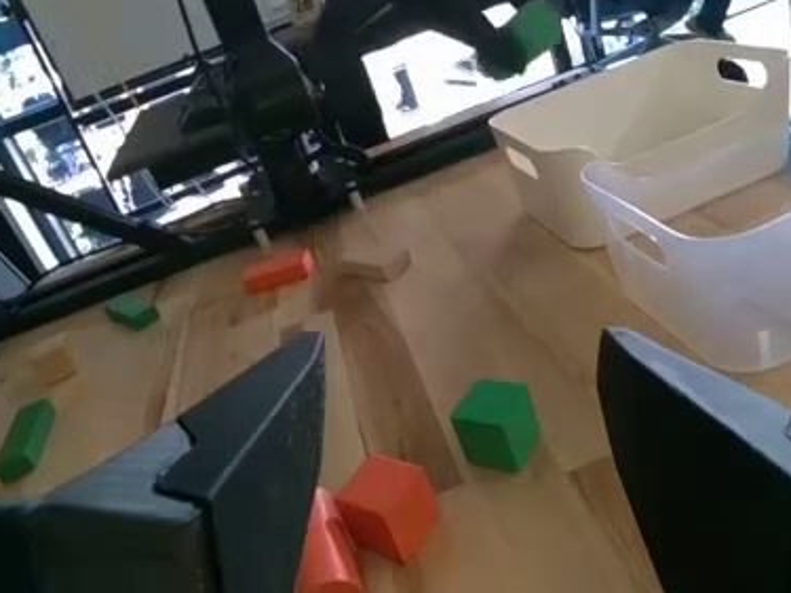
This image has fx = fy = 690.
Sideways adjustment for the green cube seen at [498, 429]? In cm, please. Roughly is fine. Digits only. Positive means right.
3

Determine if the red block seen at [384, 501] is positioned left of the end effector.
yep

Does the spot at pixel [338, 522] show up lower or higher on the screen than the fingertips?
lower

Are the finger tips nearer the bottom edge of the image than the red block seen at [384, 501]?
nope

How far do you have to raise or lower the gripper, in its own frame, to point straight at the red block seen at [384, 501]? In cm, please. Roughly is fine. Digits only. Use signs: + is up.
-15

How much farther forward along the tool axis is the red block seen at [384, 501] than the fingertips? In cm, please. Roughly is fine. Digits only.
14

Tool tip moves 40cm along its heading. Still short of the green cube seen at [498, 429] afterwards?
nope

